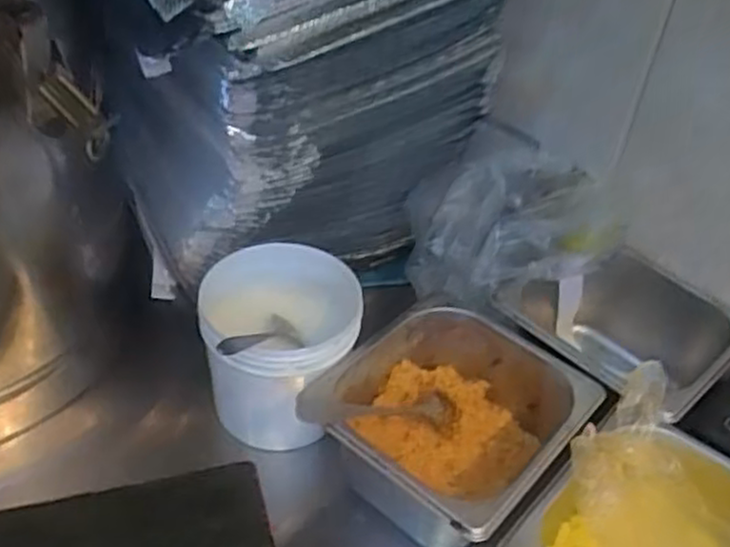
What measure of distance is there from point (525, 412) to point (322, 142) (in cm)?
27.2

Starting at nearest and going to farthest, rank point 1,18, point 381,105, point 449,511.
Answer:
point 1,18 < point 449,511 < point 381,105

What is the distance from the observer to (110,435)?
0.710 metres

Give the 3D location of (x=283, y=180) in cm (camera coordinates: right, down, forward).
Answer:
(-6.6, -7.5, 61.6)

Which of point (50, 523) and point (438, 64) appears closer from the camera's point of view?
point (50, 523)

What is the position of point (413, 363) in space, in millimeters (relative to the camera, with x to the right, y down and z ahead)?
(40, 74, 625)

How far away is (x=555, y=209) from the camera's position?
666 millimetres

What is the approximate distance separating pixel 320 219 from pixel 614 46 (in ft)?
1.030

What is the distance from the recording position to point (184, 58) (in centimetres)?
56.8

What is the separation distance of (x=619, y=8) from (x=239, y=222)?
38.8cm

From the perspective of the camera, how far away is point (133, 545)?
1.676 ft

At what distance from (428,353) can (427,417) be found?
2.74 inches

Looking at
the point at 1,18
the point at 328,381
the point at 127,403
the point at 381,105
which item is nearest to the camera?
the point at 1,18

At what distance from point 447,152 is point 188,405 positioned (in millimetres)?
350

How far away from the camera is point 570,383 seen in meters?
0.563

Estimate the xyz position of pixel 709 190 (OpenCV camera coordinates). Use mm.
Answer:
(294, -71, 654)

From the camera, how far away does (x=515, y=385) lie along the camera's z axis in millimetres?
615

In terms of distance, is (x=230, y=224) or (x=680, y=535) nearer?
(x=680, y=535)

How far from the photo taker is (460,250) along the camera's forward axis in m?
0.701

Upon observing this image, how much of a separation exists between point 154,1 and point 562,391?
1.286 feet

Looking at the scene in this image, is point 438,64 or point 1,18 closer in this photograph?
point 1,18

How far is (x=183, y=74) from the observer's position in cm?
58.6

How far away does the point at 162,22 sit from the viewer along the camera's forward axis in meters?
0.515
